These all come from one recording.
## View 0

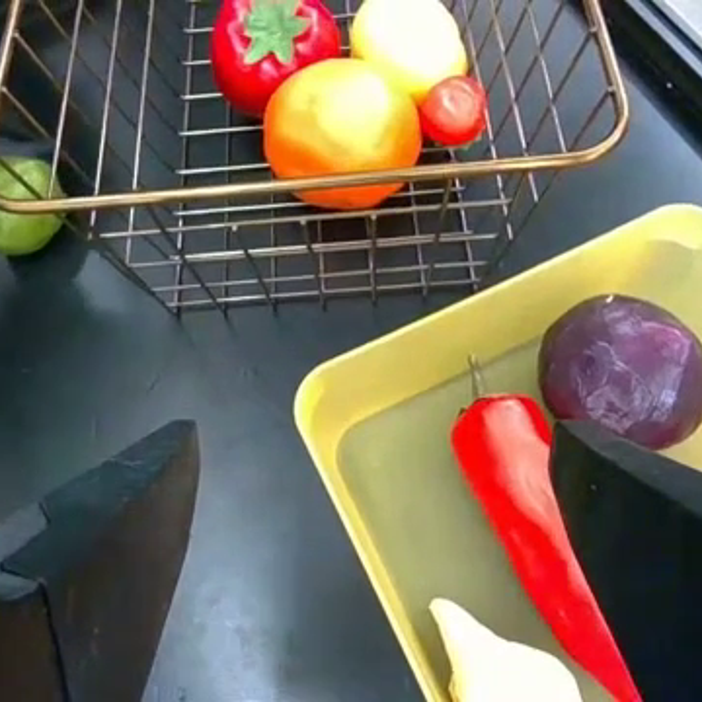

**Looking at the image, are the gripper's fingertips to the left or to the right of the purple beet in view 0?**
Left.

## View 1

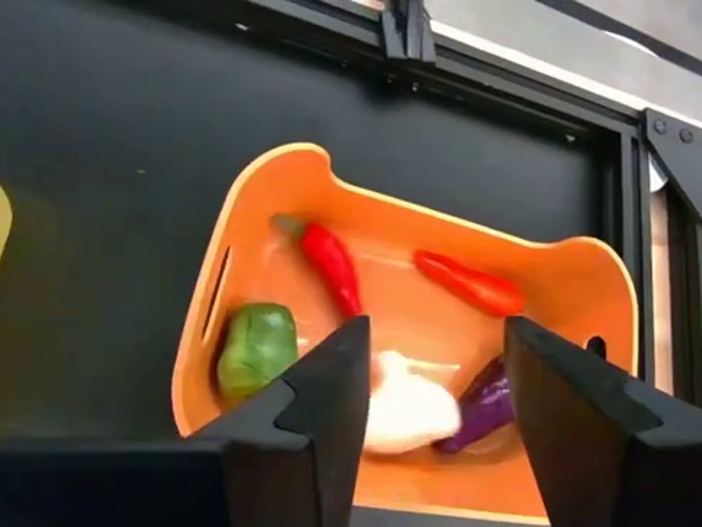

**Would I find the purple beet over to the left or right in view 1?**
Right.

